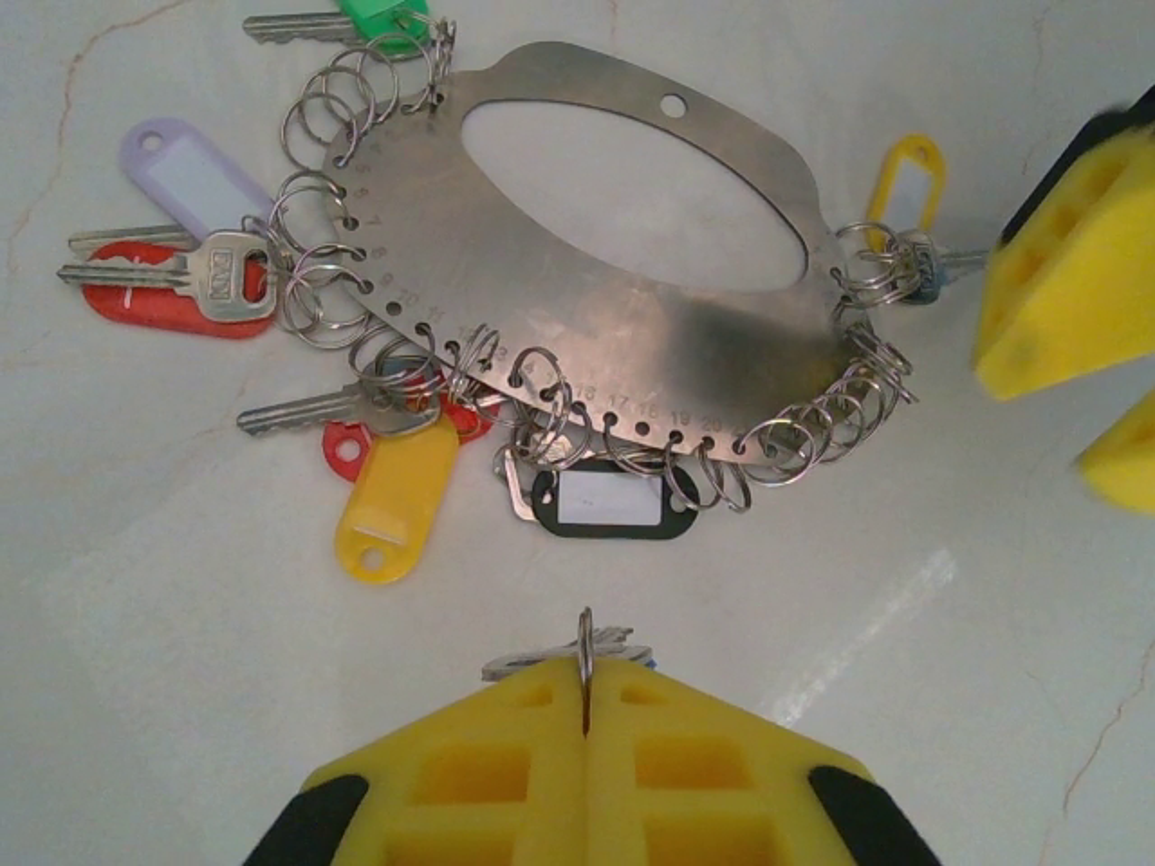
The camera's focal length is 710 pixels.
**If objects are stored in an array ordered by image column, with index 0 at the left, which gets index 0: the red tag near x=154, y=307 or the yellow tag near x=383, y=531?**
the red tag

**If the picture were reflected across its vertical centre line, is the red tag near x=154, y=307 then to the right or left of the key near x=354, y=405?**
right

